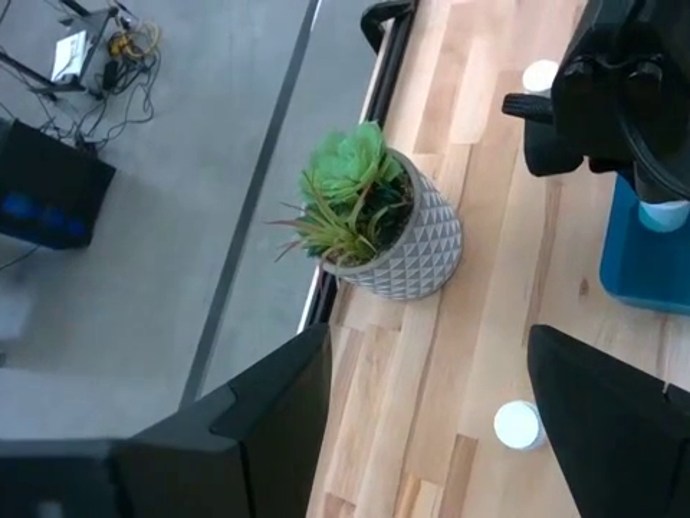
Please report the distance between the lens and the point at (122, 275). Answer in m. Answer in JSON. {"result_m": 2.30}
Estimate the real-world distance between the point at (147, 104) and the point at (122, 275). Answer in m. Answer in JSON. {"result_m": 0.98}
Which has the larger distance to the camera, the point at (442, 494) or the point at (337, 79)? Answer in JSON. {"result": "point at (337, 79)"}
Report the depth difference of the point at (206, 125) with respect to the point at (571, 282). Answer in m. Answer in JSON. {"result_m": 1.89}
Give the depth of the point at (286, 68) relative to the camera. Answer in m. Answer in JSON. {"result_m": 2.15}
